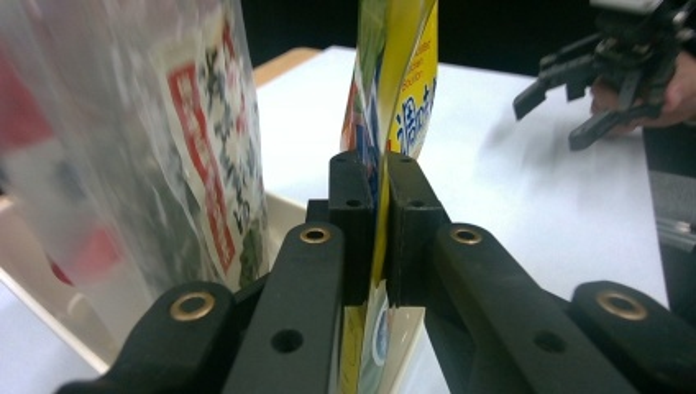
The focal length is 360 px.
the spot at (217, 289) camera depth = 0.064 metres
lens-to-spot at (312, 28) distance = 1.296 metres
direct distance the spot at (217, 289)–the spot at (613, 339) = 0.064 metres
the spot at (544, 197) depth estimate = 0.343 metres
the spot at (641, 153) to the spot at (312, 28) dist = 1.154 metres
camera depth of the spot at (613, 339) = 0.053 metres
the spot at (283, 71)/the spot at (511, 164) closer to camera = the spot at (511, 164)
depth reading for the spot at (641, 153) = 0.403 metres
